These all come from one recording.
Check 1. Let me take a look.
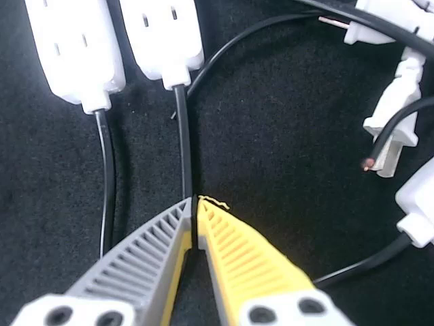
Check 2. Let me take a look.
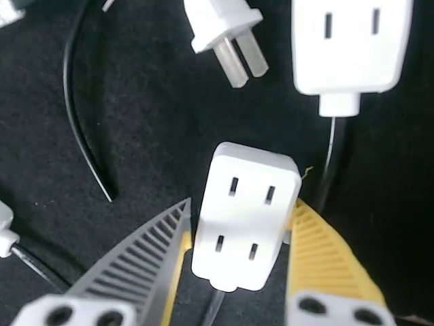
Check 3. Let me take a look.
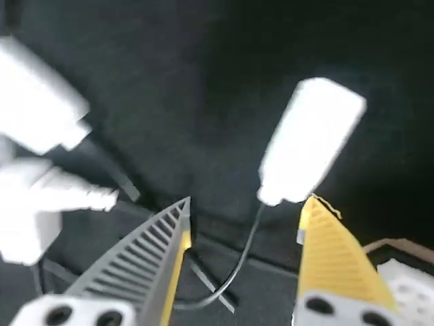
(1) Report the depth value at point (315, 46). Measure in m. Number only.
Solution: 0.142
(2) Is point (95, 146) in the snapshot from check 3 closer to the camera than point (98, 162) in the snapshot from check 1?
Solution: no
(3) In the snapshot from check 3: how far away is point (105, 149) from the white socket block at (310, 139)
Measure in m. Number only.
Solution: 0.112
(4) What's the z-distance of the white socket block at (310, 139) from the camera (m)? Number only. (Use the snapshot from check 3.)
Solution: 0.107
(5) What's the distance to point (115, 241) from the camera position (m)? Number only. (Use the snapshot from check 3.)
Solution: 0.189
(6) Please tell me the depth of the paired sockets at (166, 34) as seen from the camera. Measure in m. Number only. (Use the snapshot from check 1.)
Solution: 0.123
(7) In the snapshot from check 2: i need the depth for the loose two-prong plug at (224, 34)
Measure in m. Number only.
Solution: 0.090
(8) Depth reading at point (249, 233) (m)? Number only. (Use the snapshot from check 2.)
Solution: 0.102
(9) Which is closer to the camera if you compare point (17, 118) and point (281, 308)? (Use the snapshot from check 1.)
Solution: point (281, 308)
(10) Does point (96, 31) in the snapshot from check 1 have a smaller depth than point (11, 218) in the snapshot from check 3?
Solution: yes
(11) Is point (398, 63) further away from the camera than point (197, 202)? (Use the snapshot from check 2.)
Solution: no
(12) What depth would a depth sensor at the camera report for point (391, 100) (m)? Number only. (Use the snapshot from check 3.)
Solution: 0.148
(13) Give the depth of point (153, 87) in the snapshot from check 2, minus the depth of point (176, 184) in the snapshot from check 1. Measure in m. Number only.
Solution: -0.026
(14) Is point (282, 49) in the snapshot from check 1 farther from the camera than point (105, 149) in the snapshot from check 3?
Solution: no
